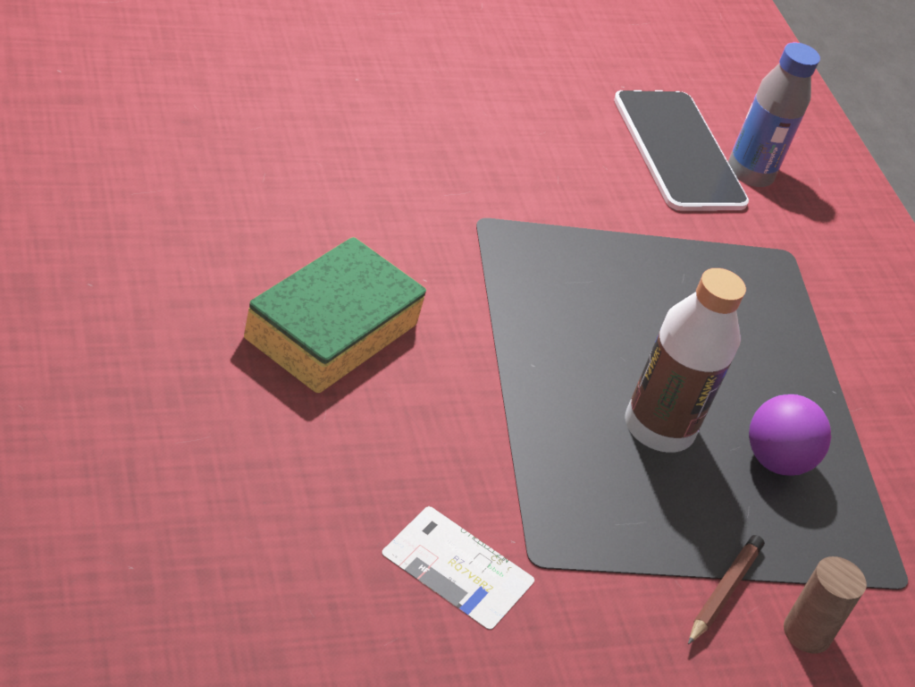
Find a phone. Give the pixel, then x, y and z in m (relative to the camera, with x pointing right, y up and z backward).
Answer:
[680, 151], at (0.191, 0.164, -1.416)

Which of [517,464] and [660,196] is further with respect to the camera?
[660,196]

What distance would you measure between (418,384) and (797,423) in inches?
10.36

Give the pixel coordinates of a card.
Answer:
(458, 567)

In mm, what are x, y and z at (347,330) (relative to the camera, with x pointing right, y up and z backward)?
(-75, 9, -1132)

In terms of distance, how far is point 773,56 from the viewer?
1.57 m

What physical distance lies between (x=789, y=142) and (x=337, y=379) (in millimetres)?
481

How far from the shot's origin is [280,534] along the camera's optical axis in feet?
3.41

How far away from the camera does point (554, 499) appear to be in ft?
3.64

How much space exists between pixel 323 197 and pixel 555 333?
21.3cm

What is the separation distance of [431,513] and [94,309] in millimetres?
277

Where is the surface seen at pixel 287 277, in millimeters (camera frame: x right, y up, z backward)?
(-119, 46, -1156)

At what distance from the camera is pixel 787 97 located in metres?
1.36

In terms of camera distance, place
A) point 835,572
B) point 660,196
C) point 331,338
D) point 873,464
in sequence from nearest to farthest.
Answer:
point 835,572, point 331,338, point 873,464, point 660,196

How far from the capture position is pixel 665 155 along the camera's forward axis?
1.41 meters

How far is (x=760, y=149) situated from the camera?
1.39 m

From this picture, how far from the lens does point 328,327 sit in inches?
44.47

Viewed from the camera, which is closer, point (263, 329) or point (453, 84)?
point (263, 329)

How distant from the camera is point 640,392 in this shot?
115.2 cm
